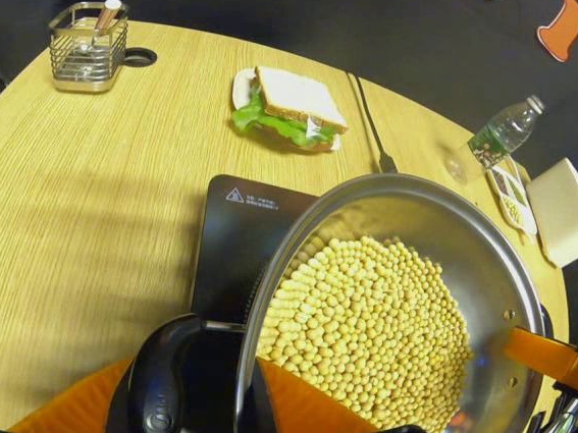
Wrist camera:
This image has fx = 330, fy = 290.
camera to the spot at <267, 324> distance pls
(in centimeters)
Looks like 16.4 centimeters.
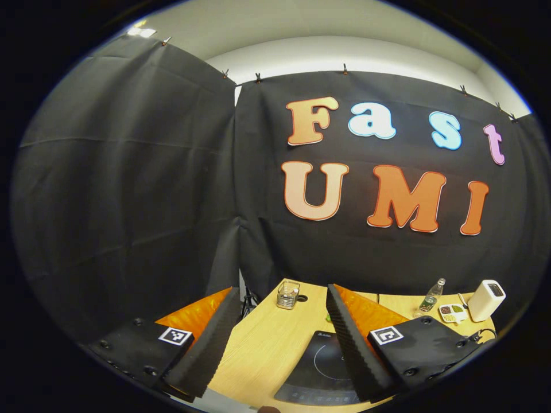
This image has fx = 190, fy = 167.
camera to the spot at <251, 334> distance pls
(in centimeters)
Looks like 50.2 centimeters.
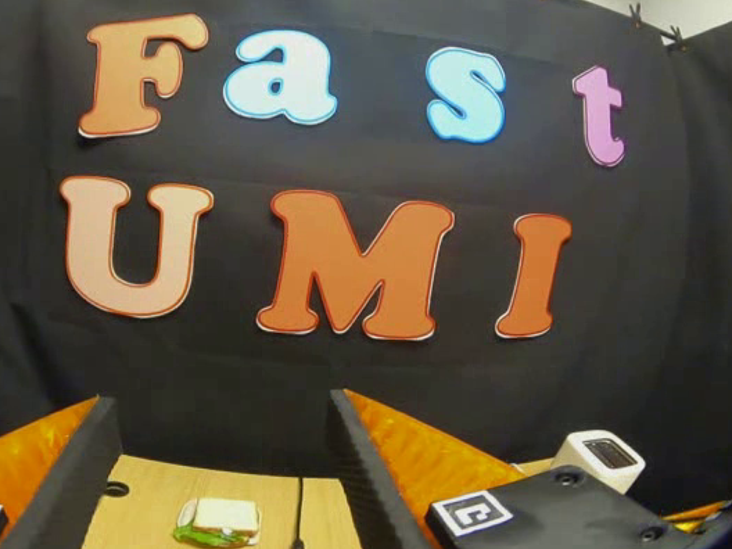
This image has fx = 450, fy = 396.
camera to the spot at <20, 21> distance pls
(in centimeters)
Looks like 68.7 centimeters.
